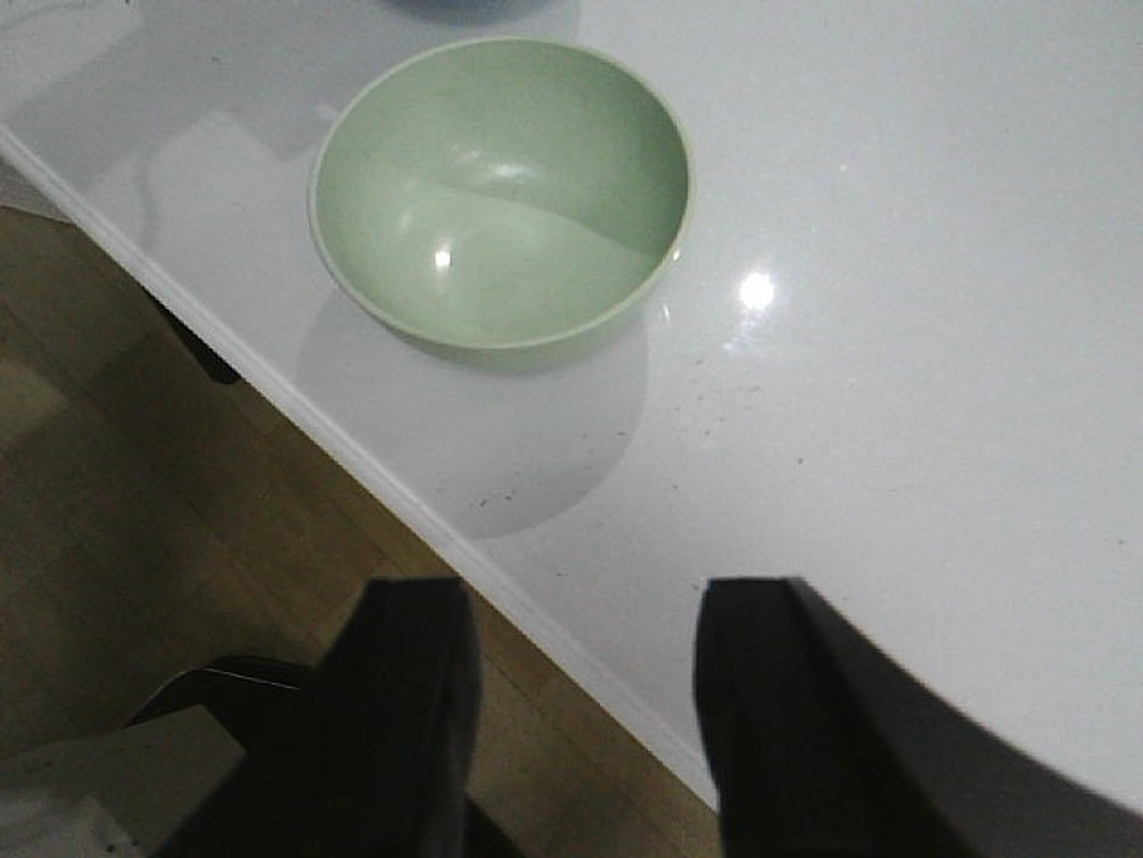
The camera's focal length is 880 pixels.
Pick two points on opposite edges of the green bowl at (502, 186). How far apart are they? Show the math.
True size ≈ 12.7 cm
Edges: (311, 193), (688, 193)
Apparent size = 688 - 311 = 377 px
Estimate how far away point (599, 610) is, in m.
0.303
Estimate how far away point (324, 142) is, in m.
0.303
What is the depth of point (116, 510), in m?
1.204
